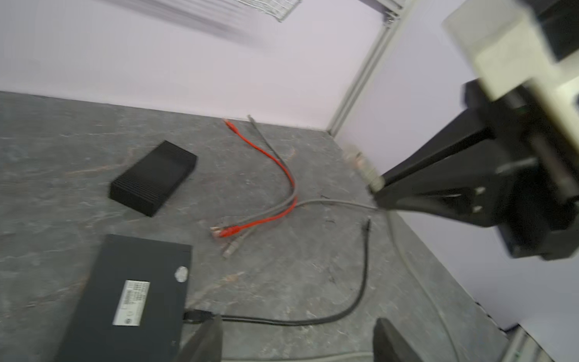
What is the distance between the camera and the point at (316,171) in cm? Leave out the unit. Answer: 69.0
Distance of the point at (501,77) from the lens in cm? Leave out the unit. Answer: 10.0
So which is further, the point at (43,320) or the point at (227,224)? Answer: point at (227,224)
